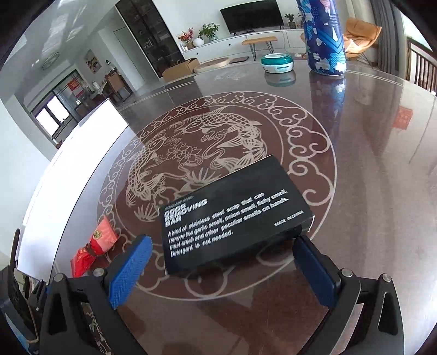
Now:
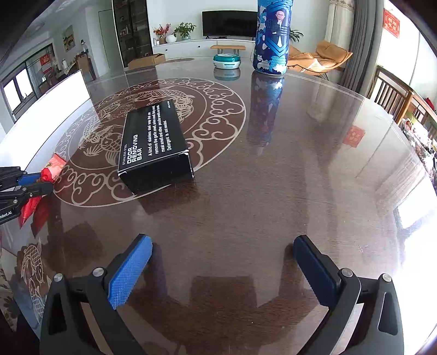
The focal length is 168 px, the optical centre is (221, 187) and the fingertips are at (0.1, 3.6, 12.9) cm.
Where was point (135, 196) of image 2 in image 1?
[223, 289]
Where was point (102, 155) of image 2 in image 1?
[159, 223]
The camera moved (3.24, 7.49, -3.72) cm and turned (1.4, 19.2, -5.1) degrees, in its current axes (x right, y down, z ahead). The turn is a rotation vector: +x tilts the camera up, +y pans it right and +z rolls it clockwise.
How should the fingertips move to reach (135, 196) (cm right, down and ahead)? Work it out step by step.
Same point in image 1: (223, 289)
Lens distortion: too large to triangulate
Estimated depth: about 13.8 cm
Right of the camera: about -7.7 cm
Down from the camera: about 0.8 cm
Offset = (right, down, depth) - fingertips = (-7.7, 0.8, 13.8) - (0.1, 3.6, 12.9) = (-7.8, -2.8, 0.9) cm
If I closed now, would that point be between the fingertips? no
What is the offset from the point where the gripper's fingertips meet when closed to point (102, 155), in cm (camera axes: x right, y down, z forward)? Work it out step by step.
Same point in image 1: (159, 223)
Lens distortion: too large to triangulate
Estimated depth: about 17.2 cm
Right of the camera: about -15.2 cm
Down from the camera: about -4.1 cm
Offset = (right, down, depth) - fingertips = (-15.2, -4.1, 17.2) - (0.1, 3.6, 12.9) = (-15.3, -7.7, 4.3) cm
If I closed now, would that point be between the fingertips? no
